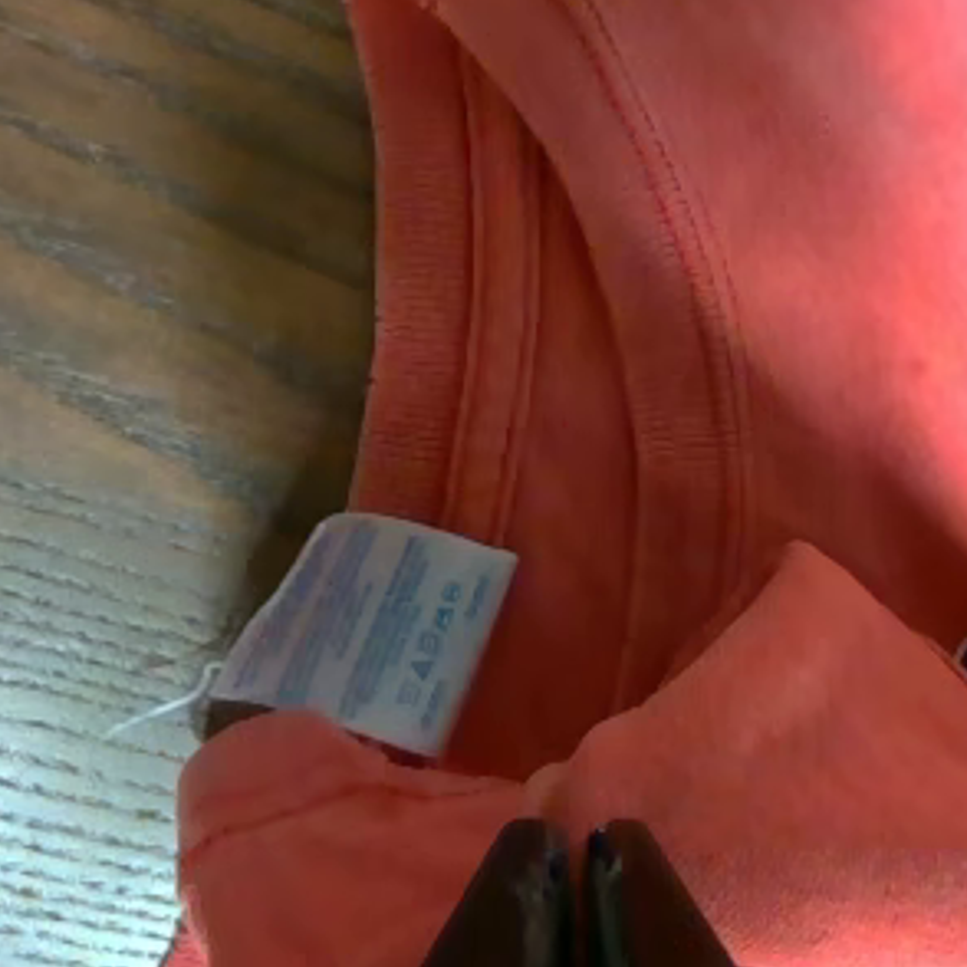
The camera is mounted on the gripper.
[request] Would you mind estimating how wide the white label at 360,643 is?
[reply] 0.030 m
[request] Estimate the camera's range to the white label at 360,643.
[reply] 0.148 m
